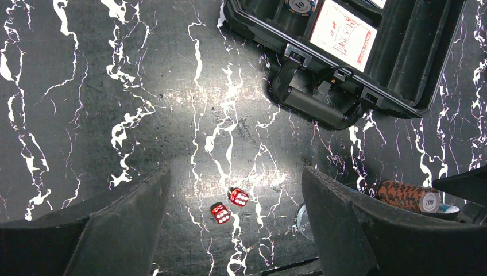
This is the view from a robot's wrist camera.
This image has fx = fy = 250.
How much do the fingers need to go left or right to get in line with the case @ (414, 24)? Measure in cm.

In the left-right direction, the case @ (414, 24) is displaced from the claw by 28.1 centimetres right.

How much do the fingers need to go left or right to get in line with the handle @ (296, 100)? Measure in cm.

In the left-right direction, the handle @ (296, 100) is displaced from the claw by 7.8 centimetres right.

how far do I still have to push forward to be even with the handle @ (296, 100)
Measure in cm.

The forward offset of the handle @ (296, 100) from the gripper's fingertips along the approach axis is 16.7 centimetres.

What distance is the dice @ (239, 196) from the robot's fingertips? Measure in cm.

The gap between the jaw tips and the dice @ (239, 196) is about 17.2 centimetres.

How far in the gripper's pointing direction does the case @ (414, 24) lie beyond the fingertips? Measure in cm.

The approach-axis offset between the TCP and the case @ (414, 24) is 30.8 centimetres.

